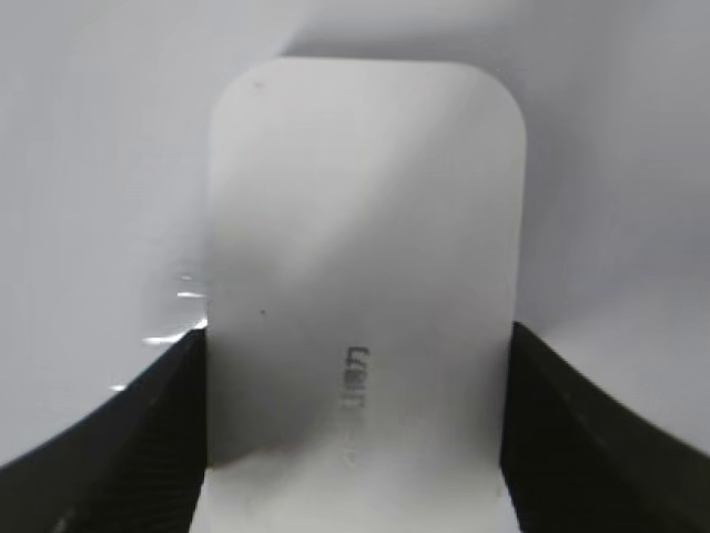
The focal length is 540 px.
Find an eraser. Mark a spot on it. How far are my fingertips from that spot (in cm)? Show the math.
Where the fingertips would meet: at (352, 360), depth ≈ 12.1 cm
Eraser: at (366, 278), depth ≈ 10.4 cm
Ahead = object depth − fingertip depth = 10.4 − 12.1 = -1.7 cm
Right of the fingertips ≈ 0.3 cm
Down from the fingertips ≈ -1.9 cm
Straight-line distance = √(ahead² + right² + down²) = √((-1.7)² + 0.3² + (-1.9)²) = 2.6 cm
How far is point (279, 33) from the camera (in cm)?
13.3
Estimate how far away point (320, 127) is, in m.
0.102
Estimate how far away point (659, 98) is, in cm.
12.9
